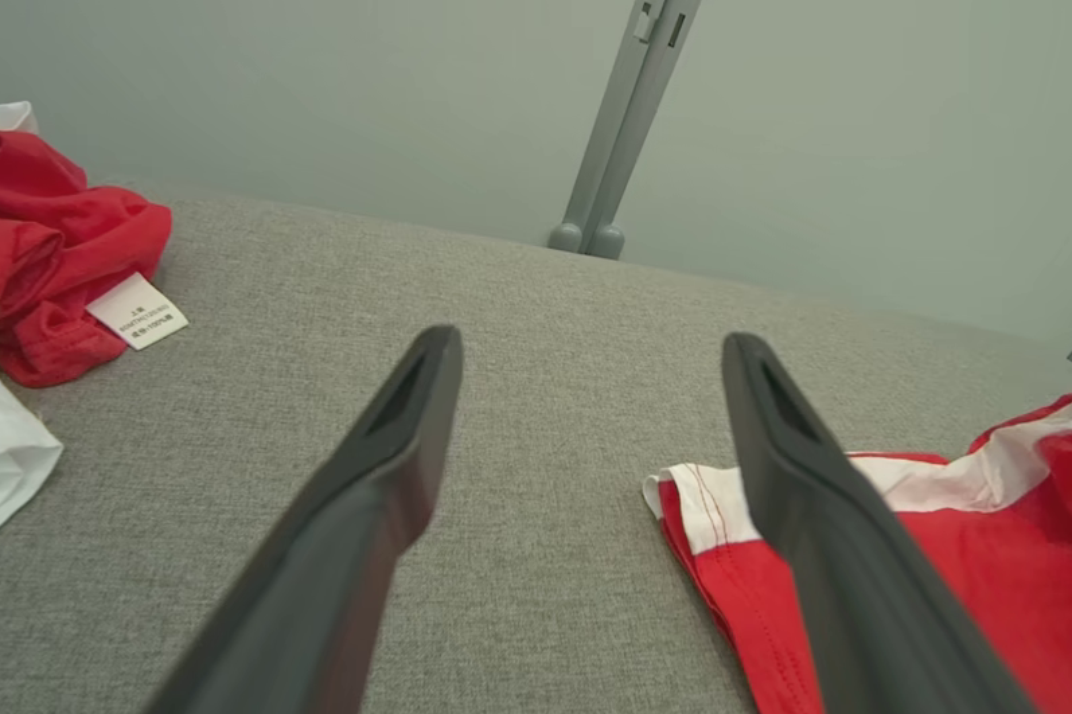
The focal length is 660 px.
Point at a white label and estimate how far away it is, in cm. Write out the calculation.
Position in the image: (139, 313)
Edges: (112, 289), (161, 338)
Apparent size = √((161 - 112)² + (338 - 289)²) = 69 px
Real size ≈ 2.8 cm
Depth = focal length × real size / apparent size = 660 × 2.8 / 69 = 26.8 cm
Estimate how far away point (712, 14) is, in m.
0.643
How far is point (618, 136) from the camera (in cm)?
70.6
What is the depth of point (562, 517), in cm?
24.2
